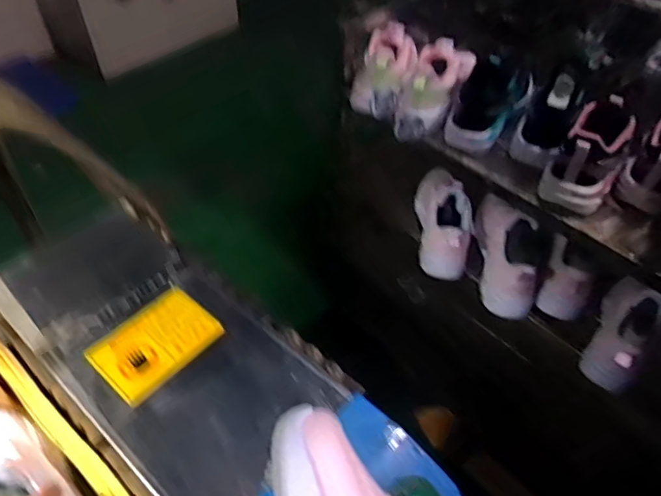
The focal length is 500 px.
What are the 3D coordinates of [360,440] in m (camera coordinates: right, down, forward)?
(0.029, 0.183, 0.476)

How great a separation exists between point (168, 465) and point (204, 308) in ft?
0.567

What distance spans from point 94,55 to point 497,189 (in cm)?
242.2

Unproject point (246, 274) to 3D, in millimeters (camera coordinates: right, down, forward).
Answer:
(-427, 134, 2553)

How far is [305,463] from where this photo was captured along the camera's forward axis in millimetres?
251

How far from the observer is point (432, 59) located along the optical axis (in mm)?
804

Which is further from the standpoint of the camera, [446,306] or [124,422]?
[446,306]

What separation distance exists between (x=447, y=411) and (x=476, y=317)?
324 mm

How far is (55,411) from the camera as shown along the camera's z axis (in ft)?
1.657

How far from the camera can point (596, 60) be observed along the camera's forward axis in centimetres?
121.8

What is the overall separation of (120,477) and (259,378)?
6.02 inches

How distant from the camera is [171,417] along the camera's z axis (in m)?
0.481

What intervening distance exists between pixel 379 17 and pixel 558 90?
12.81 inches

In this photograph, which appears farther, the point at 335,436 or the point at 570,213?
the point at 570,213

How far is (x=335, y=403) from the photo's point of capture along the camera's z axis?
0.500 metres

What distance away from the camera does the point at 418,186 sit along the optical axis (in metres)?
0.991

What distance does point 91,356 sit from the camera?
51.9 cm

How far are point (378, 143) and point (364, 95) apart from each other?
0.614 ft

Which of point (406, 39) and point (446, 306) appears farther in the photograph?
point (446, 306)

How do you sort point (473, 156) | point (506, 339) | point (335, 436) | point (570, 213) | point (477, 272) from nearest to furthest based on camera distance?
point (335, 436)
point (570, 213)
point (473, 156)
point (477, 272)
point (506, 339)

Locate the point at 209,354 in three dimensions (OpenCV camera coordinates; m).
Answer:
(-0.129, 0.114, 0.532)

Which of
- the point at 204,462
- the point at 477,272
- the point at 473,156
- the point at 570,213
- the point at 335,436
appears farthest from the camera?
the point at 477,272

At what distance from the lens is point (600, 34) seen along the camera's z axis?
1.088 m
